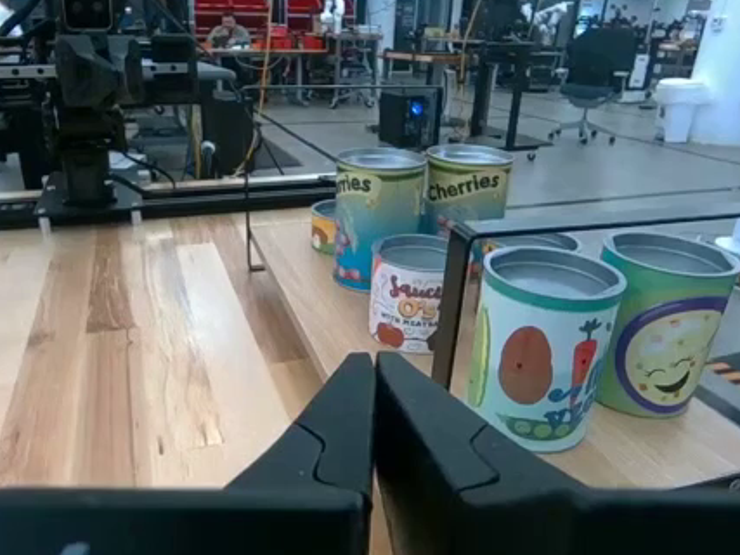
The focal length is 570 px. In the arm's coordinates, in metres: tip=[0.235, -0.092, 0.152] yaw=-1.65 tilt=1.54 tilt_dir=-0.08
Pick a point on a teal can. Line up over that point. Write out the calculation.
Teal can: pixel (378, 181)
Going straight down, the gripper lands: below the image
Gap right in the image ≈ 0.029 m
Gap up in the image ≈ 0.308 m
Image right, in the arm's axes = (cos(yaw), sin(yaw)) = (cos(-1.65), sin(-1.65)) = (-0.079, -0.997)
Image up, in the arm's axes = (-sin(yaw), cos(yaw)) = (0.997, -0.079)
Move = gap right * image right + gap up * image up = 0.029 * (-0.079, -0.997) + 0.308 * (0.997, -0.079) = (0.305, -0.053) m
Target = tip + move = (0.235, -0.092) + (0.305, -0.053) = (0.540, -0.145) m
Distance to move = sqrt(0.305^2 + (-0.053)^2) = 0.310 m
Lined up before the move (within 0.02 m)? 0.310 >= 0.02, so no
